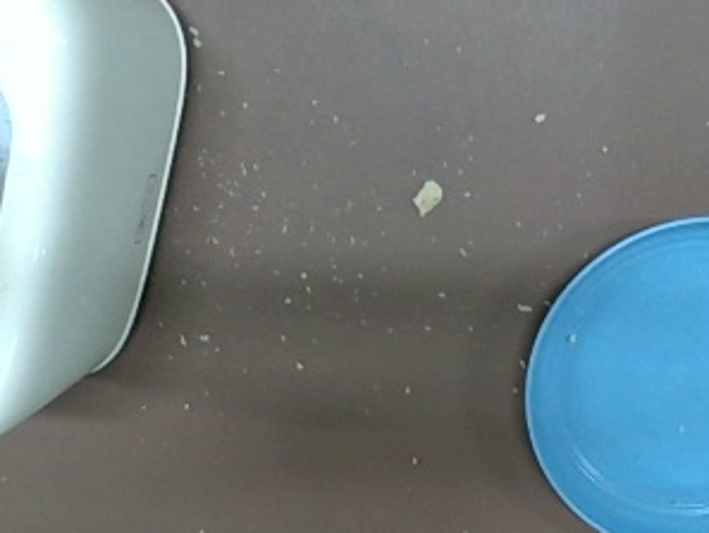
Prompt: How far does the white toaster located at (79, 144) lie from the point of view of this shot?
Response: 379 mm

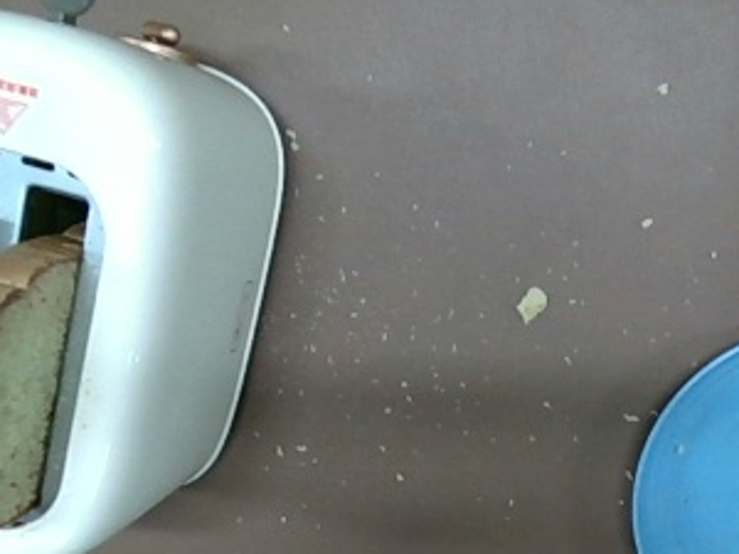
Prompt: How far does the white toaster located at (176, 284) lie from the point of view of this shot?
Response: 397 mm

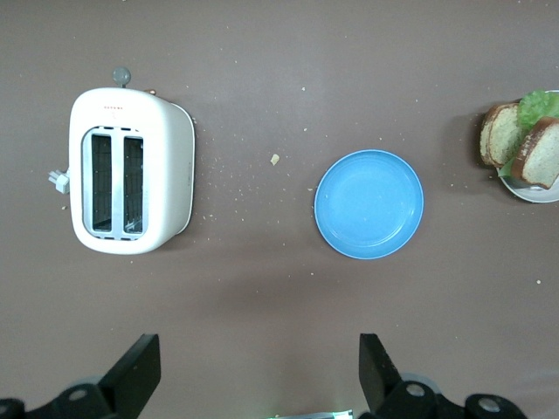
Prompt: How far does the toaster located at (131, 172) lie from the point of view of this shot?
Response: 465 mm

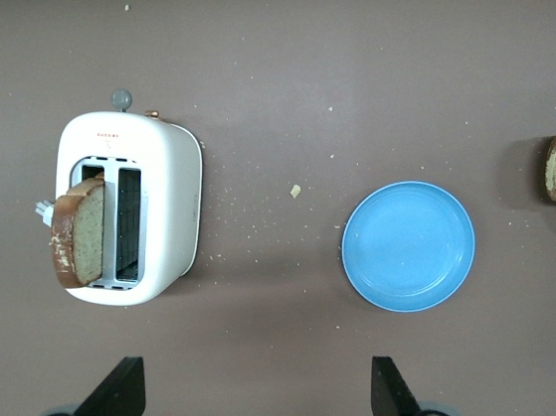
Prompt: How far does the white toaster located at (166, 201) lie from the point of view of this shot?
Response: 433 mm

